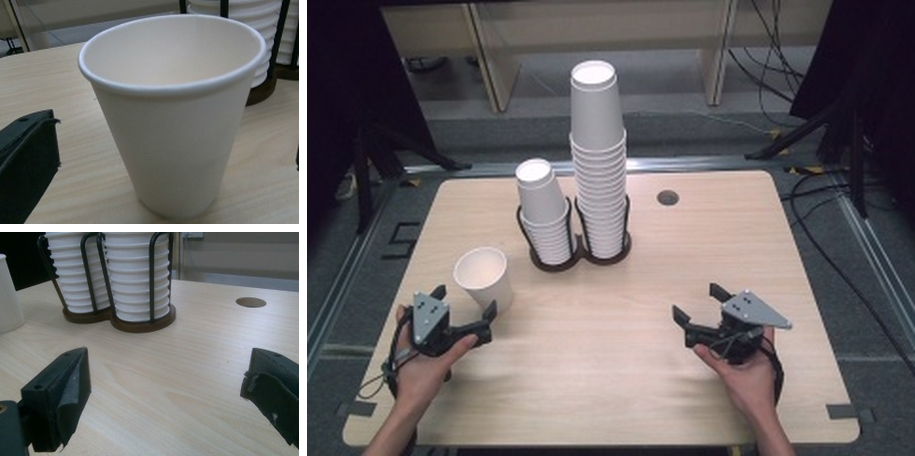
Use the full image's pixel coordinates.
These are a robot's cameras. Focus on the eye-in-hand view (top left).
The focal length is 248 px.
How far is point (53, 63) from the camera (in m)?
0.37
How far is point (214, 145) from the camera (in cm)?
11.6
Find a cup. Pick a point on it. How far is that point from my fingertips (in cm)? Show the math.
Where the fingertips would meet: at (179, 115), depth ~ 11.4 cm
Cup: at (175, 110), depth ~ 9.5 cm
Ahead = object depth - fingertip depth = 9.5 - 11.4 = -1.9 cm
Right of the fingertips ~ -0.3 cm
Down from the fingertips ~ -0.3 cm
Distance = sqrt(ahead**2 + right**2 + down**2) = sqrt((-1.9)**2 + (-0.3)**2 + (-0.3)**2) = 1.9 cm
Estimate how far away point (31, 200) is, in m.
0.07
